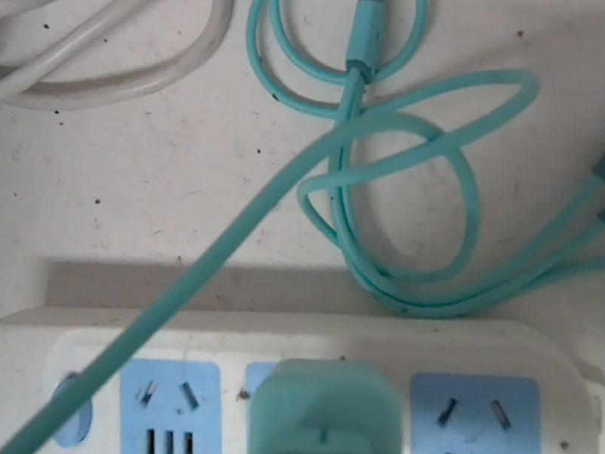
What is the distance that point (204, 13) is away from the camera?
0.18 metres

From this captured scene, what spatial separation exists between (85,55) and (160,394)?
0.12m

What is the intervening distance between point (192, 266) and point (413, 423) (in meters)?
0.09

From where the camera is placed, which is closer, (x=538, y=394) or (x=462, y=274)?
(x=538, y=394)

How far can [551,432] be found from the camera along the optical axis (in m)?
0.13

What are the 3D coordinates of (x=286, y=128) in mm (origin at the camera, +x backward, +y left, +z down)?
(-176, 5, -33)

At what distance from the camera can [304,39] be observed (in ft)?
0.57

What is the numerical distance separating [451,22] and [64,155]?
0.495ft

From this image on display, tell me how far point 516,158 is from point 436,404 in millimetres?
76

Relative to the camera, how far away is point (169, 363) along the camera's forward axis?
0.16m

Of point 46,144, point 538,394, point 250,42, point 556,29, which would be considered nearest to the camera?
point 538,394

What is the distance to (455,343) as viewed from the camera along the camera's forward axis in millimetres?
138

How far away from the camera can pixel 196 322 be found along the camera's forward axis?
161mm

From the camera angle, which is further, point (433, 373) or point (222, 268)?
point (222, 268)

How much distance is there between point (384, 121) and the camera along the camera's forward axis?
16.5 centimetres

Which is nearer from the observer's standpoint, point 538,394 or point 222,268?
point 538,394

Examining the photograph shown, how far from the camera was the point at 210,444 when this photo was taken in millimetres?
155

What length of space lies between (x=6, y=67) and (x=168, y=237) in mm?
96

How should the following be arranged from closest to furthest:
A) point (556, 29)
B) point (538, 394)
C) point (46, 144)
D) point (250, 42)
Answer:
point (538, 394), point (556, 29), point (250, 42), point (46, 144)

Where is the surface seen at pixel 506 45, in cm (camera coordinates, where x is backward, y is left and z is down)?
(-15.8, -6.6, -5.5)

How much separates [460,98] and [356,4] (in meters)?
0.05

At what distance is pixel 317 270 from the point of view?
6.89 inches

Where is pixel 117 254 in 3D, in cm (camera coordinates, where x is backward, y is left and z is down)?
(-19.4, 6.9, 0.9)
